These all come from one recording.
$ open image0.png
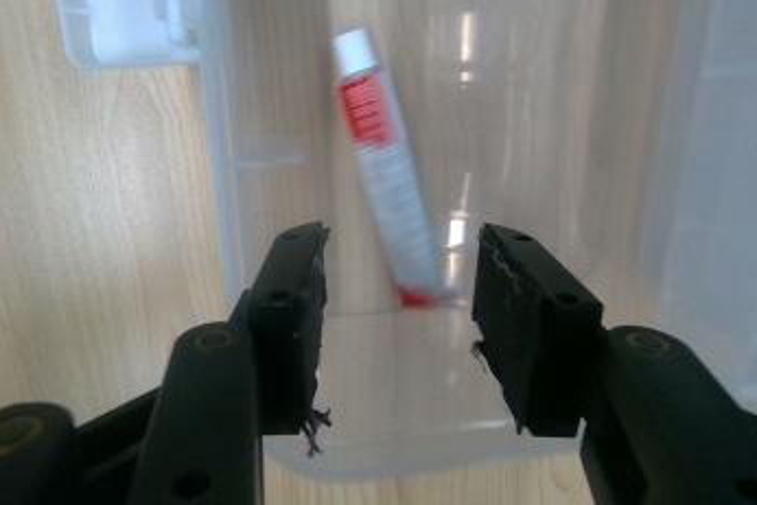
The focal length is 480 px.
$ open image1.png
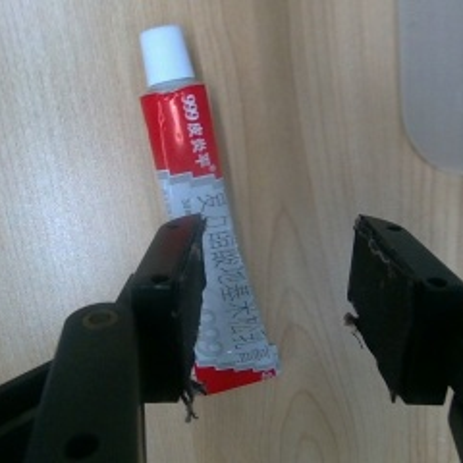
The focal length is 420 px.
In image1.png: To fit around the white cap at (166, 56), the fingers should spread 14 mm.
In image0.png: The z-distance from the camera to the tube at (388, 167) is 210 mm.
